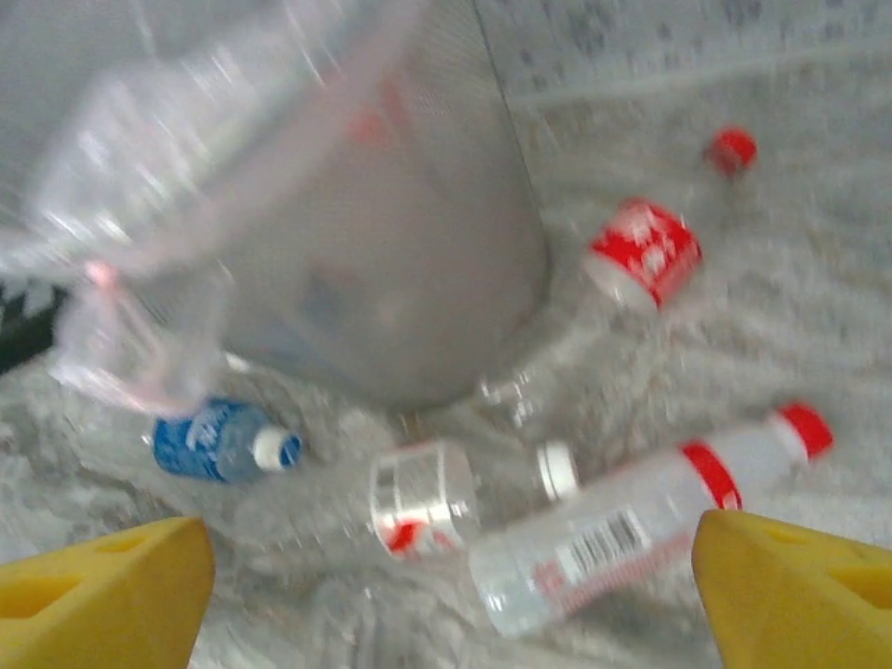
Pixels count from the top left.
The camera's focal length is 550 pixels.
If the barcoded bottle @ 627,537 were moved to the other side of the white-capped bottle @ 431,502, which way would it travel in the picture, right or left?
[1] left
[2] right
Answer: 1
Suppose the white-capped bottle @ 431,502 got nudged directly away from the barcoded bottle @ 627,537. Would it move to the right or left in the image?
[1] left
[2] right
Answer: 1
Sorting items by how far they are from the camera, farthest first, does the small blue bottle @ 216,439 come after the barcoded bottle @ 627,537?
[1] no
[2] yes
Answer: 1
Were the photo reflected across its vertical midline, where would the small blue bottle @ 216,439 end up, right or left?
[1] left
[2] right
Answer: 2
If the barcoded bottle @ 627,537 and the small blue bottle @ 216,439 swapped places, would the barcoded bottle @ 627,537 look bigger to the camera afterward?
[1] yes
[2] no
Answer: 2
